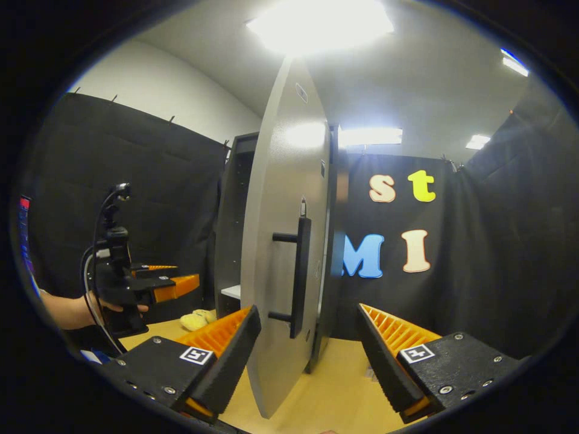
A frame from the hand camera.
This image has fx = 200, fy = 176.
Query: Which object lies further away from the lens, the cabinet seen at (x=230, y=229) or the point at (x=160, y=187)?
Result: the point at (x=160, y=187)
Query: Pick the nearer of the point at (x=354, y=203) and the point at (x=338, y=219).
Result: the point at (x=338, y=219)
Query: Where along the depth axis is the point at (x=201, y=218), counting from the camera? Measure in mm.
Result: approximately 1337 mm
